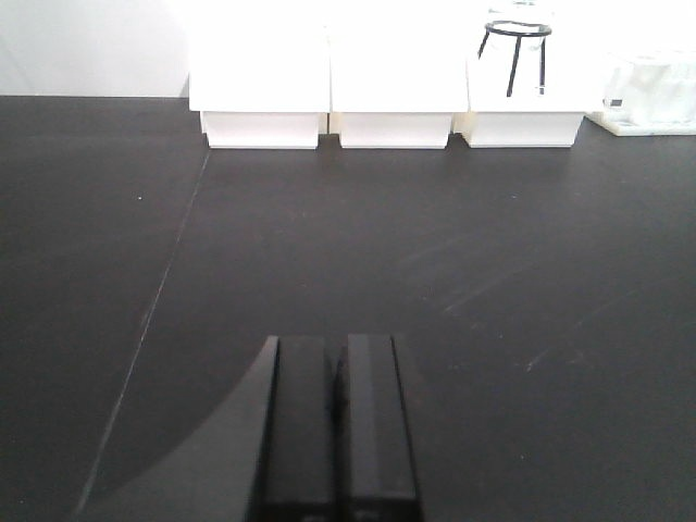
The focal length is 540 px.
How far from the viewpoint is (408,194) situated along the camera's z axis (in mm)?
546

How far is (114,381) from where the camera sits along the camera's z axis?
0.320 meters

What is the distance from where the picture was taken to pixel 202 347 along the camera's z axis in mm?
346

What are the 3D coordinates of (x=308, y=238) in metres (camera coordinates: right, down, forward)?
(-0.023, 0.001, 0.467)

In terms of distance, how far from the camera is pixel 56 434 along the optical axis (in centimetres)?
28.6

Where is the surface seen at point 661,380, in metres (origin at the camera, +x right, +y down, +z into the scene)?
(0.200, 0.087, 0.330)

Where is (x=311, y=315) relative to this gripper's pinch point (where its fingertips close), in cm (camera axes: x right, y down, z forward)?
(-1.6, 2.5, 25.5)

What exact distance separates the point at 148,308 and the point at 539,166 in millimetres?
451

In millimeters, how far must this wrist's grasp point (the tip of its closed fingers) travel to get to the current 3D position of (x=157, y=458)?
197

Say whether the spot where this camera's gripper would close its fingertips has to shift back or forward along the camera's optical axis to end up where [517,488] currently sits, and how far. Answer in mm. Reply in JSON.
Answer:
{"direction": "forward", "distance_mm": 143}

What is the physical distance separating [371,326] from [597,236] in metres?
0.245

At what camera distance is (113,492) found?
10.16 inches

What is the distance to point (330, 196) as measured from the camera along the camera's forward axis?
54.0 cm

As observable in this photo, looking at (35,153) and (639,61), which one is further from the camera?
(639,61)

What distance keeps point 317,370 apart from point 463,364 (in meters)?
0.256

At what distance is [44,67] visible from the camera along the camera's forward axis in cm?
77.3

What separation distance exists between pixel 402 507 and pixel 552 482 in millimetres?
239

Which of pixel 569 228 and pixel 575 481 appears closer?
pixel 575 481

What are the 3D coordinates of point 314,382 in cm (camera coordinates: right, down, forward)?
(-0.4, 2.7, 9.8)

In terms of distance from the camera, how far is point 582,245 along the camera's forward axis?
46.6 cm

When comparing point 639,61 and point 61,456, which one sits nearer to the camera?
point 61,456

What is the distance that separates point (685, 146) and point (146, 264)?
653 mm

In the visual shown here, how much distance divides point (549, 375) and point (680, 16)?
72.0cm

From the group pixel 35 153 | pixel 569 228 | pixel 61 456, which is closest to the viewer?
pixel 61 456

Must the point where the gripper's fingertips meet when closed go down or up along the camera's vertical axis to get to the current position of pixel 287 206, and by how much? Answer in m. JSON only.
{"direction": "up", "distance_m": 0.060}

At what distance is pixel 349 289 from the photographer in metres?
0.404

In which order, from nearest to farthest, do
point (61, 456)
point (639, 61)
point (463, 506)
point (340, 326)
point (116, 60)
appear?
point (463, 506)
point (61, 456)
point (340, 326)
point (639, 61)
point (116, 60)
